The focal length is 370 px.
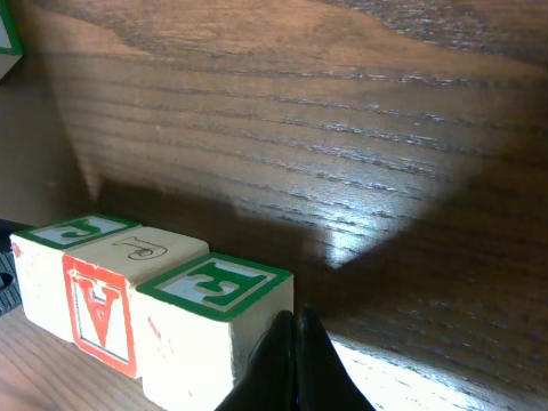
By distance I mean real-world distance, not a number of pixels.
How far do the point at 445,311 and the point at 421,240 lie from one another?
0.055 feet

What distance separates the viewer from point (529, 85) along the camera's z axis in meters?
0.065

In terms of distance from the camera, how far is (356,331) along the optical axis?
94 millimetres

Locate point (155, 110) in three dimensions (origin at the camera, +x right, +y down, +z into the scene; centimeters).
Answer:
(-3.6, -2.9, 11.5)

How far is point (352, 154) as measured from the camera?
0.086 meters

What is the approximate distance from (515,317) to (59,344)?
0.639ft

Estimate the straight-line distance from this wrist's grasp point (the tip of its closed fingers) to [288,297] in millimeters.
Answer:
11

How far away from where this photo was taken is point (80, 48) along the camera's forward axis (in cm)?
12.8

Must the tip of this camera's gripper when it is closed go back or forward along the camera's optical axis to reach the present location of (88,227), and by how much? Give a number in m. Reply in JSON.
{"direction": "forward", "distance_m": 0.030}

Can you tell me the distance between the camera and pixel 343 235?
90mm

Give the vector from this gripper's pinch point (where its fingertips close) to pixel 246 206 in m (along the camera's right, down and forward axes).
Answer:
(-0.011, -0.034, 0.009)

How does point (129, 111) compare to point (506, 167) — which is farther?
point (129, 111)

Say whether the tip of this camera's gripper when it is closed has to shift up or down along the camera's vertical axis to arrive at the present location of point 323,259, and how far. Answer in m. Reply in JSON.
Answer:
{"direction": "up", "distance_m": 0.021}

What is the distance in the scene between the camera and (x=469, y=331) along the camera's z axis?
7.9 cm

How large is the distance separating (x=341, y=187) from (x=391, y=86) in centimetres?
2.5

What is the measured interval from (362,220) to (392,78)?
0.032 metres

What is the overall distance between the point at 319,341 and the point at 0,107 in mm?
173

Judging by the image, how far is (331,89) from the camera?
0.084 meters

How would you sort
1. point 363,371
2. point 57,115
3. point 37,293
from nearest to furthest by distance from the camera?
point 363,371, point 37,293, point 57,115

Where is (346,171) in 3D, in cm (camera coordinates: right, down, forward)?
(1.7, -0.8, 8.7)

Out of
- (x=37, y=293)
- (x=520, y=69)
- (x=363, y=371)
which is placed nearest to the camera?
(x=520, y=69)

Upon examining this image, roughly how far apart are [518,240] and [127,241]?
102 millimetres

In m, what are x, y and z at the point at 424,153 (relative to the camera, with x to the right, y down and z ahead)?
(0.031, -0.011, 0.076)

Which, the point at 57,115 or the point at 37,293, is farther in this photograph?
the point at 57,115

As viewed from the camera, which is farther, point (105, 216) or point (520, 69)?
point (105, 216)

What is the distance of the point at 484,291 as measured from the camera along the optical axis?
76 mm

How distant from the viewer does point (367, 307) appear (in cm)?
9.1
